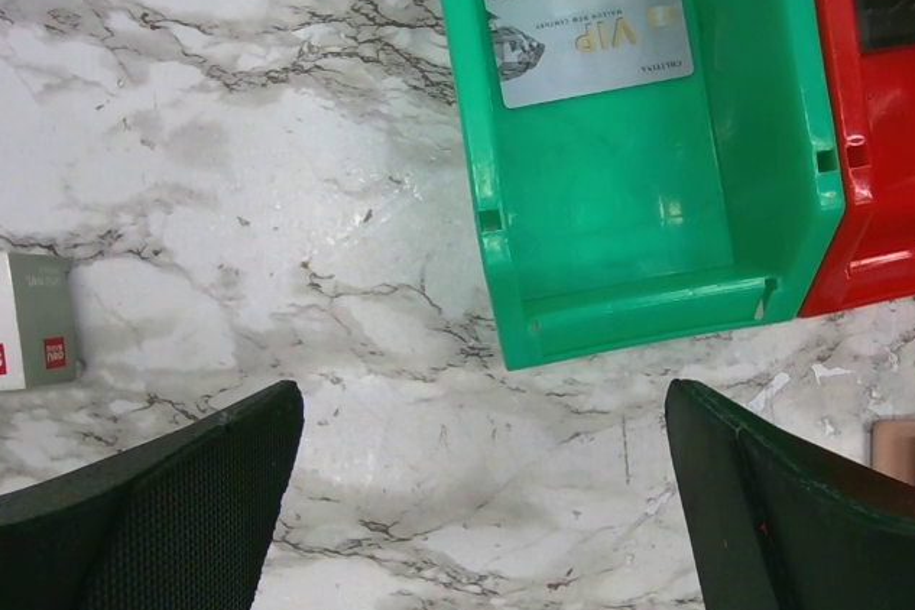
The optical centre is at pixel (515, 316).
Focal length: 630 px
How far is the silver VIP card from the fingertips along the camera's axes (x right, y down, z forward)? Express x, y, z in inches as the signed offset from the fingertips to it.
1.6, -5.8, 5.0
